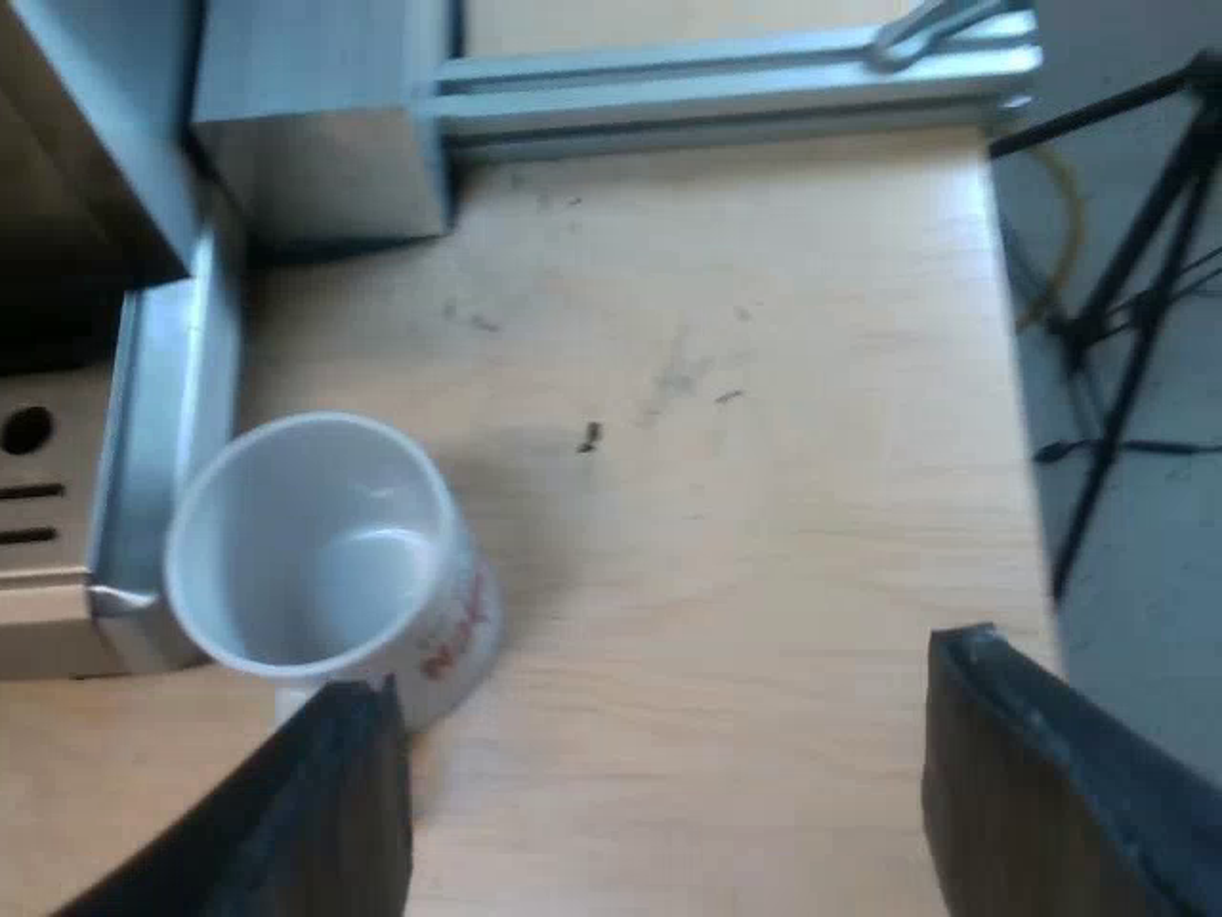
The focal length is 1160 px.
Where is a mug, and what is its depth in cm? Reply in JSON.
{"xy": [316, 554], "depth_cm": 41.9}
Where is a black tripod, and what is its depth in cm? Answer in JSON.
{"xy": [1144, 312], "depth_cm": 103.8}
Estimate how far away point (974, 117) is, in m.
0.483
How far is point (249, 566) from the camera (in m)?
0.379
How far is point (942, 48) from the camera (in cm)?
46.8
